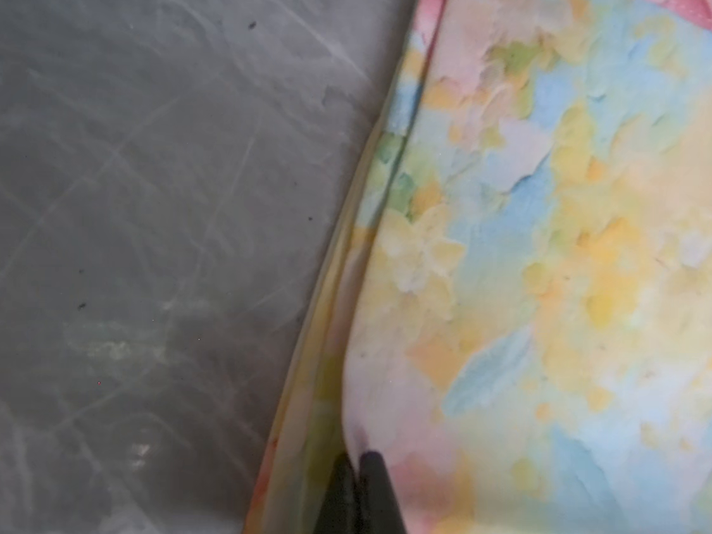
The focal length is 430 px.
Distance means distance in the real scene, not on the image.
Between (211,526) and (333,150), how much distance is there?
0.298 feet

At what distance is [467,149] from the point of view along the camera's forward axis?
0.306 ft

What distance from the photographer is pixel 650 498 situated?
0.11 metres

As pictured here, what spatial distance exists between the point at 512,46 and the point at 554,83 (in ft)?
0.04

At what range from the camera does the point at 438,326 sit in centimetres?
9.8

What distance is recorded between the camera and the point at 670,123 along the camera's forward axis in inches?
3.73

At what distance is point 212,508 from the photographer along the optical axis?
10.9cm

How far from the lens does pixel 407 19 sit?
95 mm

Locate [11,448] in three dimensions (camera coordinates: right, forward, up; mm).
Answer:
(-76, 98, -37)

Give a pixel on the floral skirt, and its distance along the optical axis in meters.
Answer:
[655, 256], 0.099 meters

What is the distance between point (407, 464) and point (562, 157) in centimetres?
7.6

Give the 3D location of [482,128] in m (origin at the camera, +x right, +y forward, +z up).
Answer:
(0.028, 0.093, 0.029)

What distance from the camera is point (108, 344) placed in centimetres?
9.8

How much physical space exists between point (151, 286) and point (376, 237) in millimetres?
52

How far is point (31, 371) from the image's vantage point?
9.6cm
